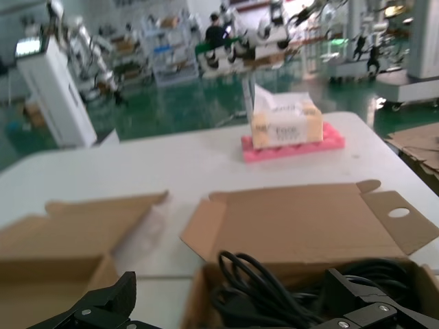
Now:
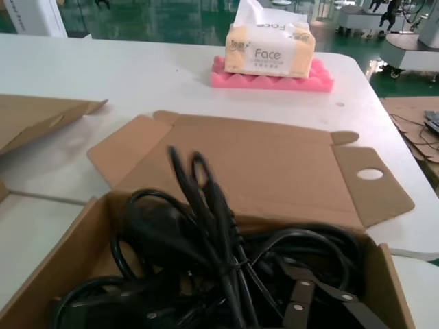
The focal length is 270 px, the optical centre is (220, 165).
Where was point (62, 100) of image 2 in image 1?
[130, 197]
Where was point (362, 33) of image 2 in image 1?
[353, 77]
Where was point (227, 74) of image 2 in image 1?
[256, 150]
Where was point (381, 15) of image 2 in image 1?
[365, 61]
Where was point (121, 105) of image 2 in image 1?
[179, 193]
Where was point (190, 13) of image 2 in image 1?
[193, 93]
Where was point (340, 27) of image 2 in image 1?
[331, 77]
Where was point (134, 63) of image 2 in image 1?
[176, 154]
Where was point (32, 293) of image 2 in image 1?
out of view
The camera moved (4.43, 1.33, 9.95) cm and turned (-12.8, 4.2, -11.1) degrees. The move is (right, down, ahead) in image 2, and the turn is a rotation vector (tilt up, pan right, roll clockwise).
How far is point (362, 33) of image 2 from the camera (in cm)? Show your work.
In image 1: (353, 77)
Lens distortion: small
Corrected for the turn = (353, 77) rotated by (12.8, -4.2, 11.1) degrees = (361, 37)
Parallax in y = 37 - 33 = 4 px, too small to triangulate
Depth by eye: about 273.1 cm
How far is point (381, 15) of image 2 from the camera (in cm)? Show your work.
In image 1: (365, 61)
Lens distortion: small
Corrected for the turn = (365, 61) rotated by (12.8, -4.2, 11.1) degrees = (378, 22)
Parallax in y = 22 - 15 = 7 px, too small to triangulate
Depth by eye: about 244.3 cm
